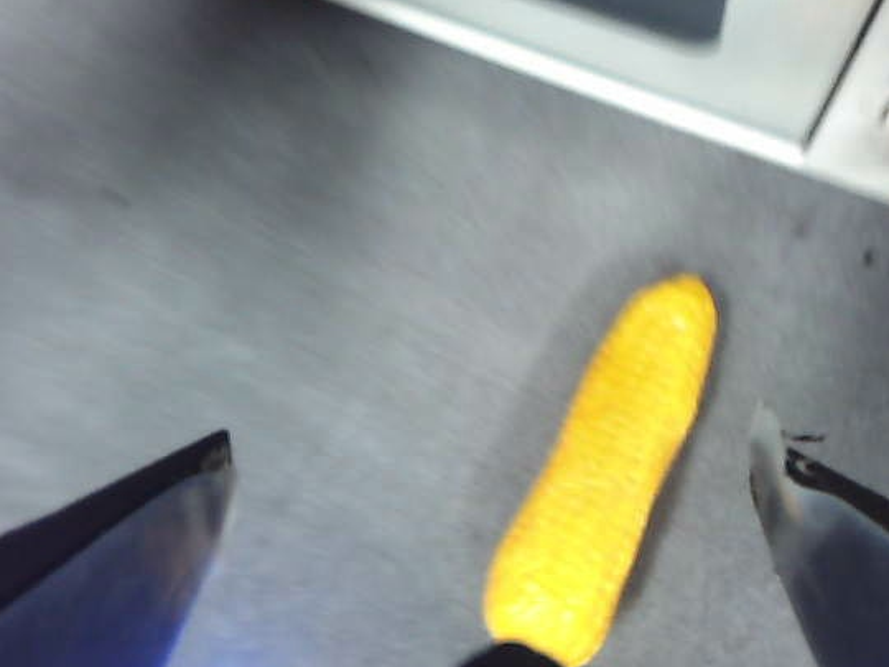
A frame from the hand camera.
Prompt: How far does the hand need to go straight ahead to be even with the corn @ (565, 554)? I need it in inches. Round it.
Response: That'd be 3 in.

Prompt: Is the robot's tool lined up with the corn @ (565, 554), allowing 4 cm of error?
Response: no

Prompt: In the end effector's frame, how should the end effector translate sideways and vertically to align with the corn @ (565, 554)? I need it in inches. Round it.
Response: Move 1 in right and 3 in down.

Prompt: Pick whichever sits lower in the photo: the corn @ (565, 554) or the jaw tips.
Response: The corn @ (565, 554) is lower in the photo.

